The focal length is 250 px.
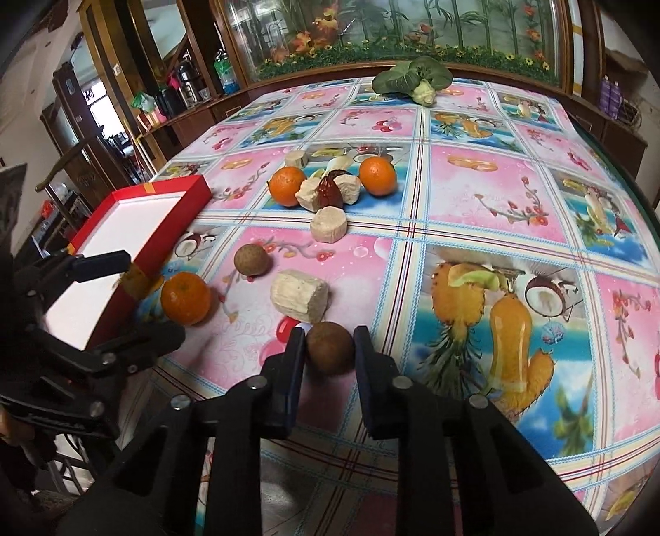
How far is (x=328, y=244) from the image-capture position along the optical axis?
175mm

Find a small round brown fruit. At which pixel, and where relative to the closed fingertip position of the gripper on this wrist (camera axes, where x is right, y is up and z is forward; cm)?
(330, 347), offset (0.0, 0.3, -2.0)

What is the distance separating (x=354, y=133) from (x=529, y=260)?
252mm

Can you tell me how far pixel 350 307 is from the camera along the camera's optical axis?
141 mm

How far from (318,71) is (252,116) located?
840 millimetres

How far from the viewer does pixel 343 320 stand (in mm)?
137

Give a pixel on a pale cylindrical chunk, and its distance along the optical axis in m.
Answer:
[300,297], 0.125 m

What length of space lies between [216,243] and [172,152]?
2.17 meters

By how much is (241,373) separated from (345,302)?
72mm

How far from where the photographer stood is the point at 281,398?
7.3 cm

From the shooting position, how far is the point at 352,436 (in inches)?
3.82

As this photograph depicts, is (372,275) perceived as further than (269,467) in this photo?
Yes

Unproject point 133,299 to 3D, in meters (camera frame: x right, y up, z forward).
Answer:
(-0.171, -0.025, 0.176)

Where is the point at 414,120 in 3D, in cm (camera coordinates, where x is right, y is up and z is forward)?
(12.0, 20.8, 29.0)

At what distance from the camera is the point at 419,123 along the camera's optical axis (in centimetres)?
28.2

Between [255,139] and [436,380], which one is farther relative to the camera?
[255,139]

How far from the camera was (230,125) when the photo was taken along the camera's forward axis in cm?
44.3

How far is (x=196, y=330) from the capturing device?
15.1 cm

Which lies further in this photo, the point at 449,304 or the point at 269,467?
the point at 449,304
